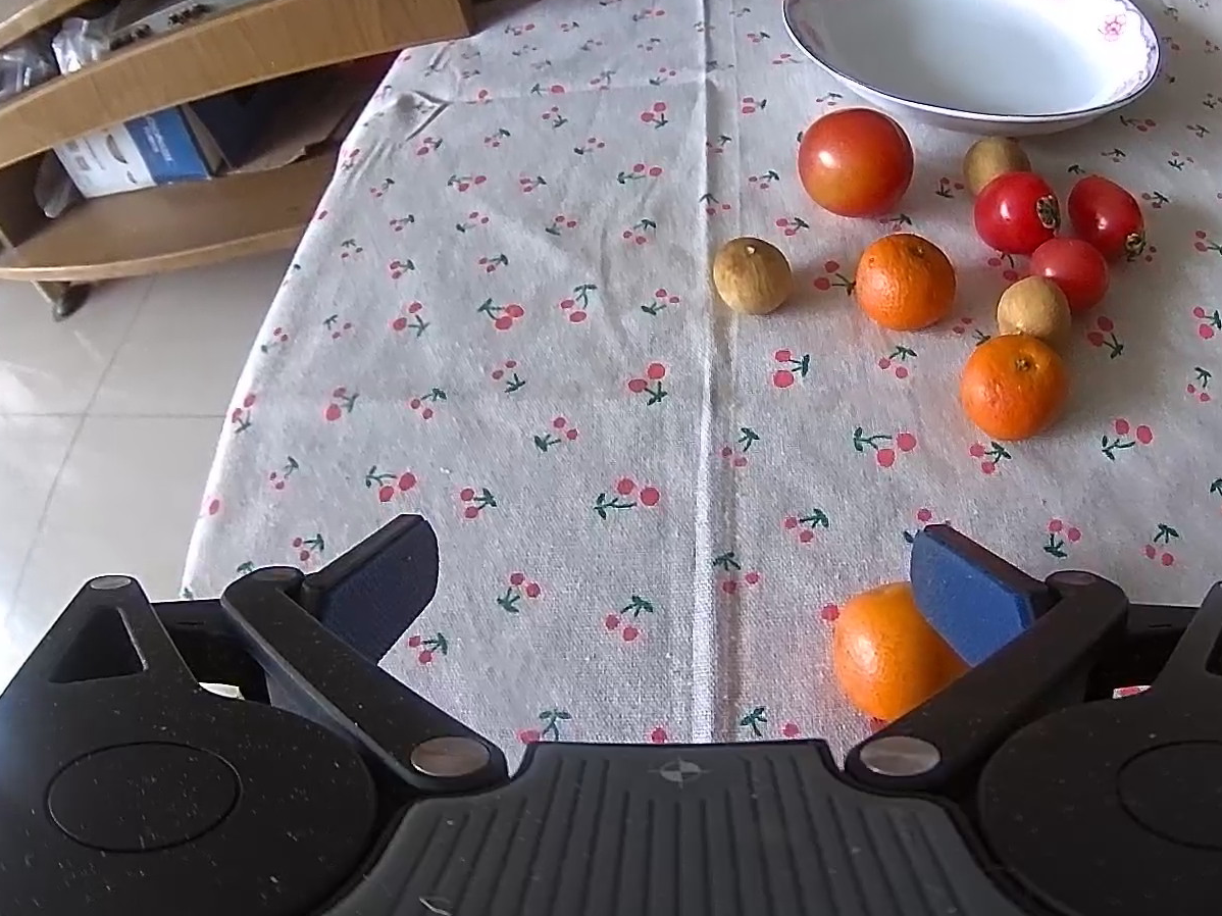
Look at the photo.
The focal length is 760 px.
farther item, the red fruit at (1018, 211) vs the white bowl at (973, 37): white bowl
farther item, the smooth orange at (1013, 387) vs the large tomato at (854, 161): large tomato
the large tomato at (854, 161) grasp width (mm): 43
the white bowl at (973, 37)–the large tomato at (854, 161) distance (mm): 160
